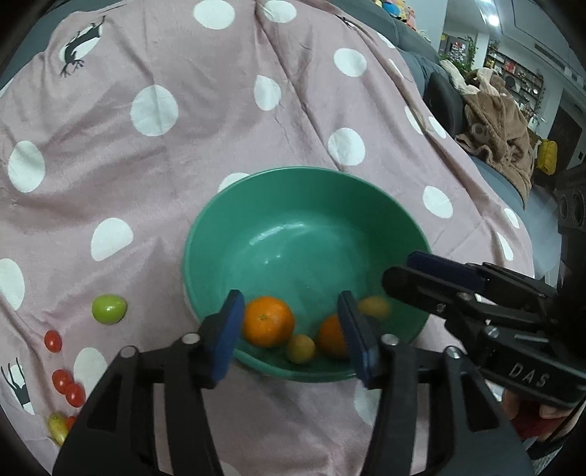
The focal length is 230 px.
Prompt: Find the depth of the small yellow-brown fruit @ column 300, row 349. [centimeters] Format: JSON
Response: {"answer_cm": 16.3}

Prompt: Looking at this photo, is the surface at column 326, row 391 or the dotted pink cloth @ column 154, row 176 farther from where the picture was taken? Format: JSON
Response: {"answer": "dotted pink cloth @ column 154, row 176"}

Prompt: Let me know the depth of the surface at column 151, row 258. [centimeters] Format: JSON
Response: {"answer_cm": 21.4}

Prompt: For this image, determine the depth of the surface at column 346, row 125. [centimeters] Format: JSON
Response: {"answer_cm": 35.5}

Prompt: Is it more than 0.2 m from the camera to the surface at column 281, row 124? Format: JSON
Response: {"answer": true}

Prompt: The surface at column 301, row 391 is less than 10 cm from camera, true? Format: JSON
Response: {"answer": false}

